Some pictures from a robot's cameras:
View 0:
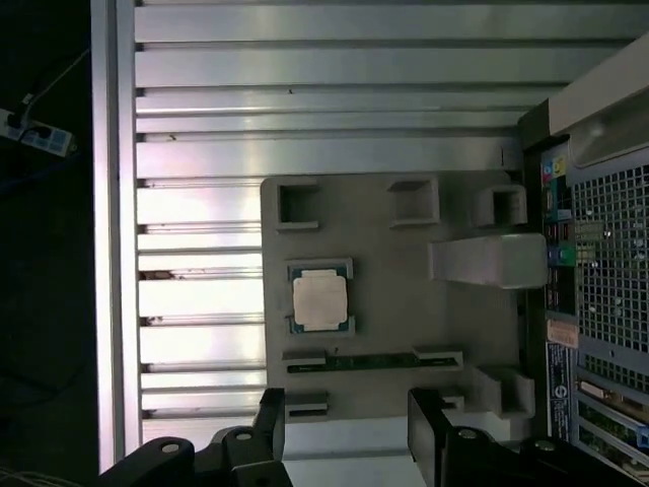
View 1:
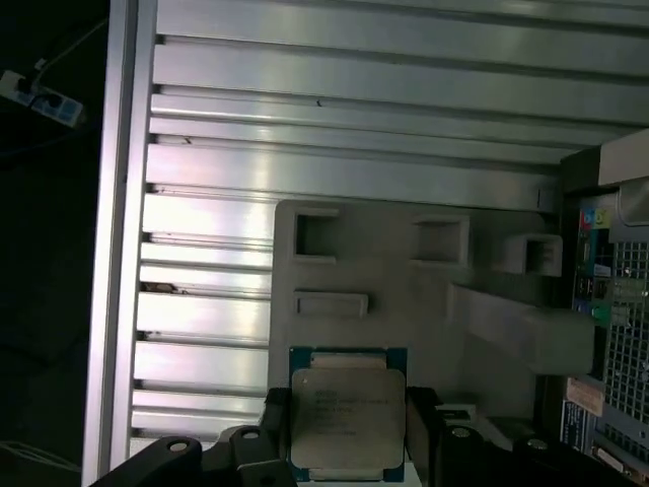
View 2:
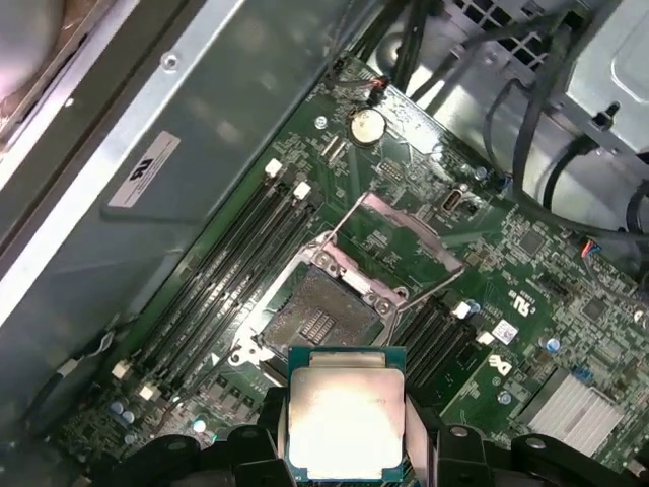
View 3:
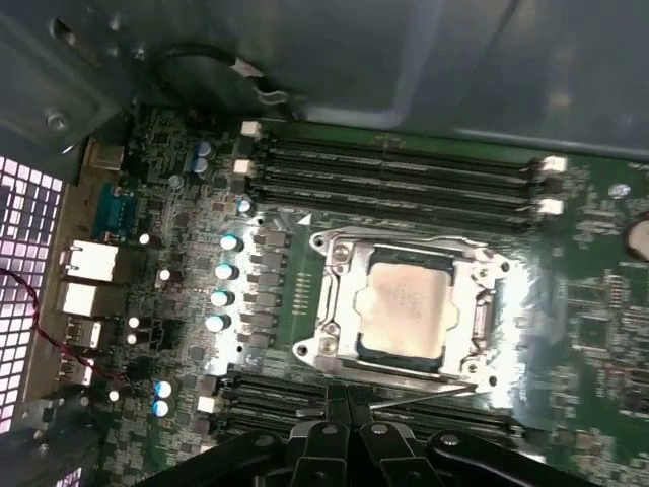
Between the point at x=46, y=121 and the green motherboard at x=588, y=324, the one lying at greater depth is the green motherboard at x=588, y=324.
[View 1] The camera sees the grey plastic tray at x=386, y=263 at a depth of 31.4 centimetres.
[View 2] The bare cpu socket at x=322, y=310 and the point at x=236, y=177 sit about 9.5 centimetres from each other.
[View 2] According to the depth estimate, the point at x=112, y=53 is 9.3 centimetres from the camera.
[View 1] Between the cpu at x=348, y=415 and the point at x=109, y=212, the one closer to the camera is the cpu at x=348, y=415.
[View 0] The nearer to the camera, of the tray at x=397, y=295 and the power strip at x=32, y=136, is the tray.
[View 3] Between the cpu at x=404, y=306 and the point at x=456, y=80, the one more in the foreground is the point at x=456, y=80.
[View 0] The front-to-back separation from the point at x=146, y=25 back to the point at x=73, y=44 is 75.6 centimetres.
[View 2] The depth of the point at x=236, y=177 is 24.0 centimetres.
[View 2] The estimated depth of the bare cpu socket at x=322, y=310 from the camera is 24.7 centimetres.
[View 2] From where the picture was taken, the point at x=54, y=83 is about 26.6 centimetres away.
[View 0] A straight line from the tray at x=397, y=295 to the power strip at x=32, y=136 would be 117.1 centimetres long.
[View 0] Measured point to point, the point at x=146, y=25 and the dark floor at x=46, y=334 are 104.9 centimetres apart.
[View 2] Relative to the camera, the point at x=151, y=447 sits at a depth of 10.4 centimetres.
